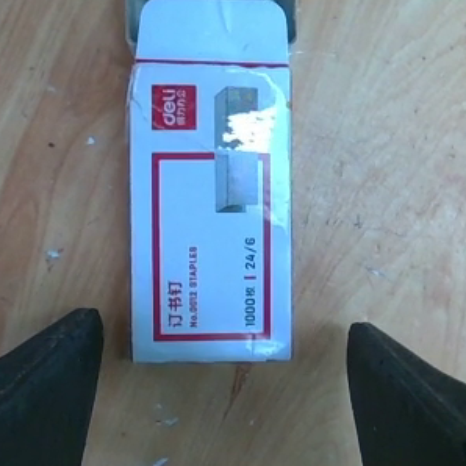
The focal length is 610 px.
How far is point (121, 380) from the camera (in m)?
0.153
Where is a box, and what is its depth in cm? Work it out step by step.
Position in the image: (208, 96)
Endpoints: (132, 180), (290, 178)
Size in the image = √((290 − 132)² + (180 − 178)²) = 158 px
Actual size ≈ 3.6 cm
Distance = focal length × actual size ÷ size in the image = 610 × 3.6 ÷ 158 = 13.9 cm
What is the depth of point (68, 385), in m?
0.123
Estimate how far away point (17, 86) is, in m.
0.150
